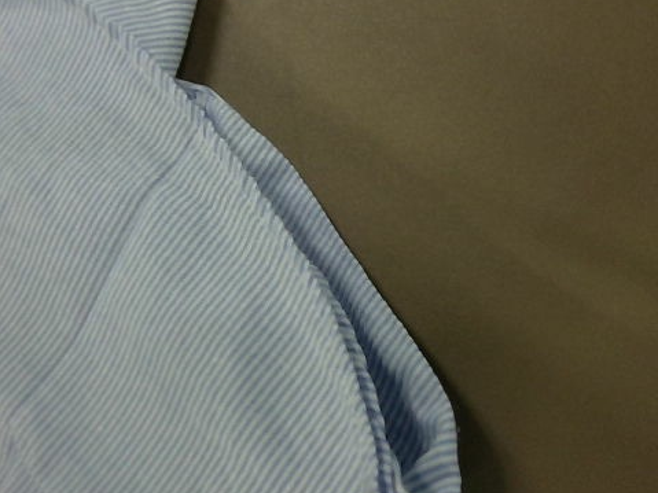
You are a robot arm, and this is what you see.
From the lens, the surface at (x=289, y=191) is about 8.1 inches away.
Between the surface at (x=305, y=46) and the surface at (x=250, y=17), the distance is 1.0 inches.
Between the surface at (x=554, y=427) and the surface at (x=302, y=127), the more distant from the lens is the surface at (x=302, y=127).
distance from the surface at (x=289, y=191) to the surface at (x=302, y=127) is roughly 0.9 inches
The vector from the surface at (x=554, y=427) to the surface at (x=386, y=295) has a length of 2.4 inches.
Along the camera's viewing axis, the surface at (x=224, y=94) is 8.7 inches out.
